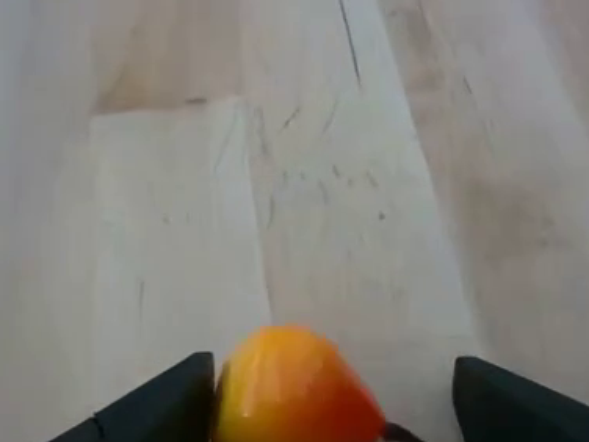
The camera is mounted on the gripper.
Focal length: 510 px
Operator question: is the thin dark stem on the right of the gripper? (Y/N) Y
What's the camera depth reading for the small orange fruit? Tell me briefly. Roughly 0.088 m from the viewpoint.
For the gripper to line up with the thin dark stem, what vertical move in the gripper frame is needed? Tell me briefly. Approximately 0.010 m down.
